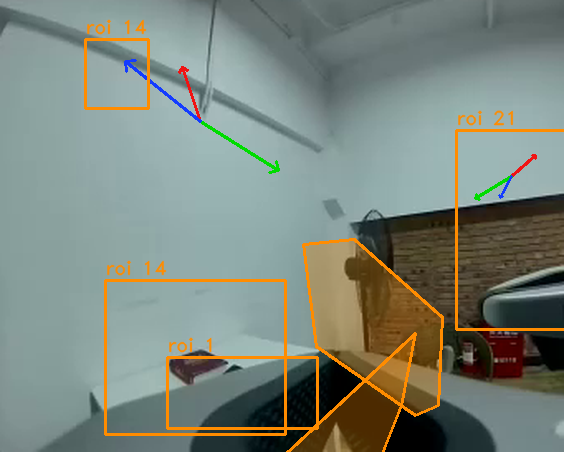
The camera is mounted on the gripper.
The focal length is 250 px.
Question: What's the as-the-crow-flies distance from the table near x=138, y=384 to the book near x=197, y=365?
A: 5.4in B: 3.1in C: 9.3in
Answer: C

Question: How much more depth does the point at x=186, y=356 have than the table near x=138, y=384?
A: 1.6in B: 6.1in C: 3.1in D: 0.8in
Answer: B

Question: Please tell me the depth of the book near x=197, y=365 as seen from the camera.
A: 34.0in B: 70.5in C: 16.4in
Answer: A

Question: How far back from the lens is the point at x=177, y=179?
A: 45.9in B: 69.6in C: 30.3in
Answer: A

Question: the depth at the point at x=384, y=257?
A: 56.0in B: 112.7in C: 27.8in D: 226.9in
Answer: A

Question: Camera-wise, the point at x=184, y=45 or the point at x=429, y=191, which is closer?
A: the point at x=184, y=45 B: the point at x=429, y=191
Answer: A

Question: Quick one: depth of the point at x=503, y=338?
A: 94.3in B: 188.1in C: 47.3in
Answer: C

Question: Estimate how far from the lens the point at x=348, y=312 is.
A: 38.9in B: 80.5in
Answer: B

